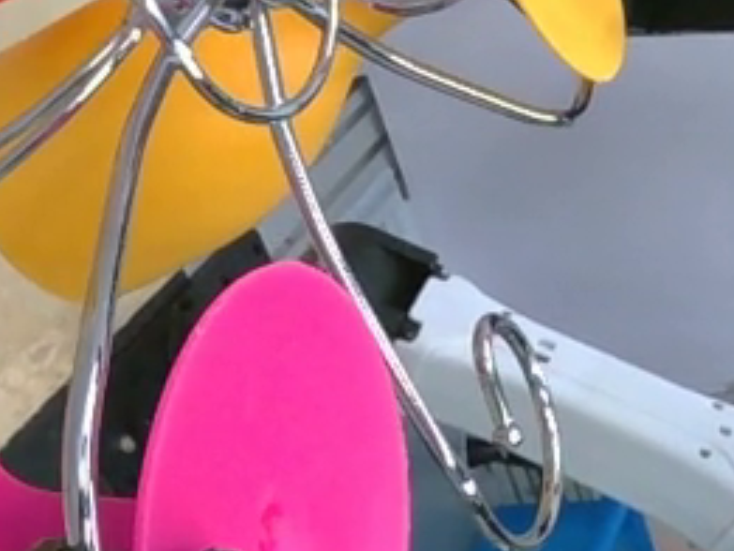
### So how far away from us is the spot at pixel <29, 212> in this picture in cm?
32.4

### If I'm looking through this camera, how far away is the spot at pixel <367, 529> in cm?
17.8

### What's the depth to the spot at pixel <493, 172> in cm?
89.4

### what is distance between the spot at pixel <493, 172> and the spot at pixel <704, 1>
Measure in cm.
50.8

### Farther one, the spot at pixel <299, 380> or the spot at pixel <414, 153>?
spot at pixel <414, 153>

### Give me the depth of the spot at pixel <282, 392>. Measure in cm.
16.1

### I want to know how far the spot at pixel <704, 1> is from the camera. Measure in cm.
38.7

### How far is the spot at pixel <29, 212> from the spot at pixel <367, 529> in cm?
18.1

